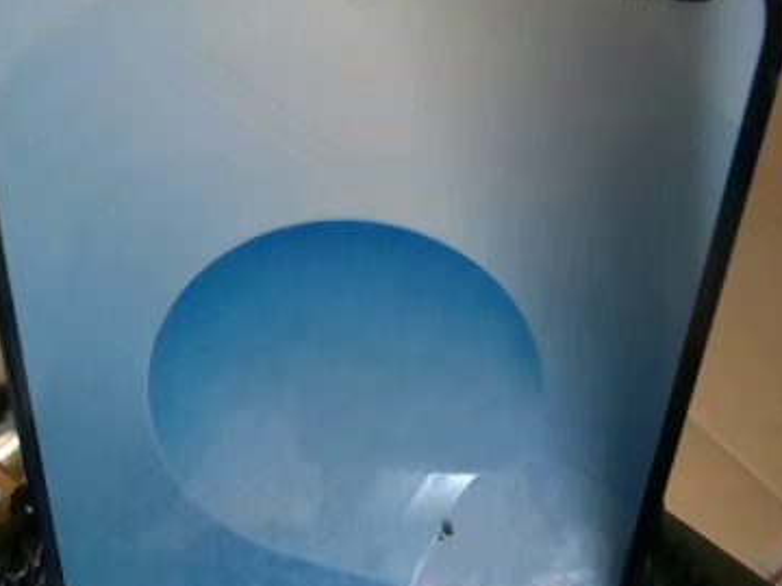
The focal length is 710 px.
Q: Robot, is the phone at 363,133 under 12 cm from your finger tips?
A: Yes
